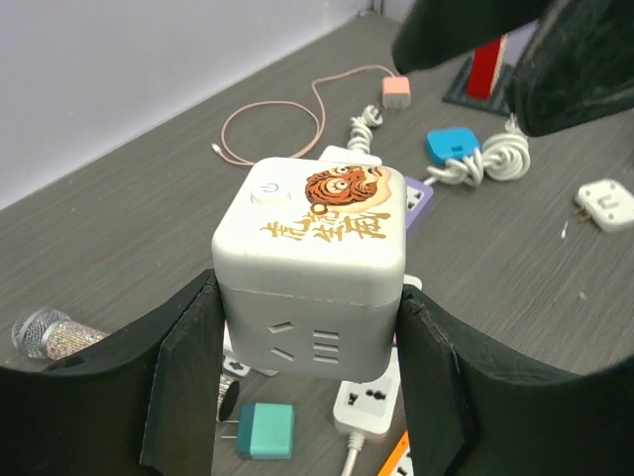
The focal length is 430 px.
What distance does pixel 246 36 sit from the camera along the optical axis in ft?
2.38

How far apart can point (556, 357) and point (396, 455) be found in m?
0.19

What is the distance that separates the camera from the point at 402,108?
2.161ft

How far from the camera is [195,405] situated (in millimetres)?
95

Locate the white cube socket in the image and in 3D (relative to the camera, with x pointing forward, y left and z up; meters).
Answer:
(309, 268), at (0.113, 0.002, -0.008)

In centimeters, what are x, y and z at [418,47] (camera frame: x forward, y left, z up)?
(16.6, -4.0, 7.5)

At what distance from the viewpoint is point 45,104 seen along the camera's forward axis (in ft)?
1.85

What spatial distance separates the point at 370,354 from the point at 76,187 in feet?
1.94

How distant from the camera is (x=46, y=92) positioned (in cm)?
55.8

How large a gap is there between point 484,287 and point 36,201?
58.3 centimetres

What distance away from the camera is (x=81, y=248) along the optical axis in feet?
1.72

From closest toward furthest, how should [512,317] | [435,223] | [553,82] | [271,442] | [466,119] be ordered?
[553,82] < [271,442] < [512,317] < [435,223] < [466,119]

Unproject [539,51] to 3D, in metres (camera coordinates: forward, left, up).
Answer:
(0.086, -0.045, 0.038)

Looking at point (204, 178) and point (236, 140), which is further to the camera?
point (236, 140)

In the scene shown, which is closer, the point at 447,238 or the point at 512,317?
the point at 512,317

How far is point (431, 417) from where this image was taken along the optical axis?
0.10 meters

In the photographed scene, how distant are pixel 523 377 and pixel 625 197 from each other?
1.794ft

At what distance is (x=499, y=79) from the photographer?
674 millimetres
